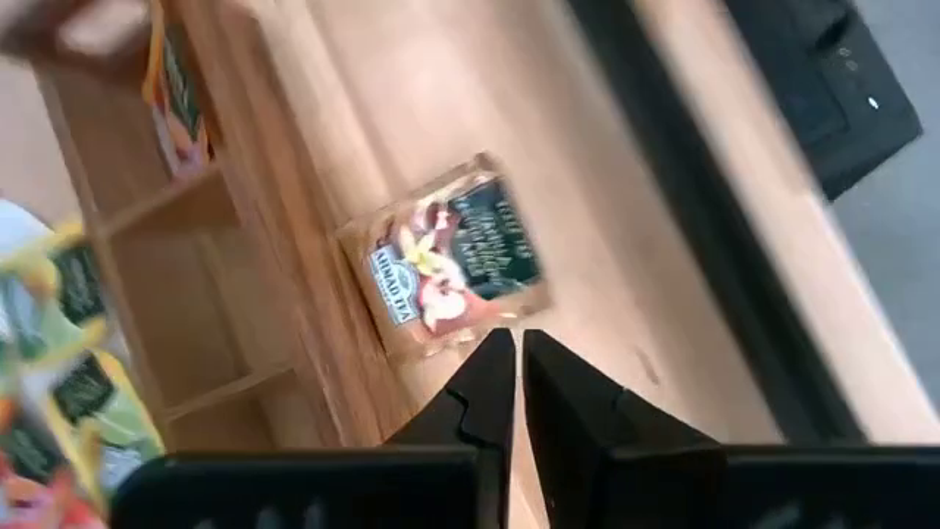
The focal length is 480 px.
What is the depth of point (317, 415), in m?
0.160
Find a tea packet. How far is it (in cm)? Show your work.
Position in the image: (442, 250)
Edge pixels: (365, 295), (523, 228)
Apparent size = √((523 − 365)² + (295 − 228)²) = 172 px
Real size ≈ 7.4 cm
Depth = focal length × real size ÷ apparent size = 480 × 7.4 ÷ 172 = 20.7 cm
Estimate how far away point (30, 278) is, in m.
0.262
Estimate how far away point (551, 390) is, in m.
0.077
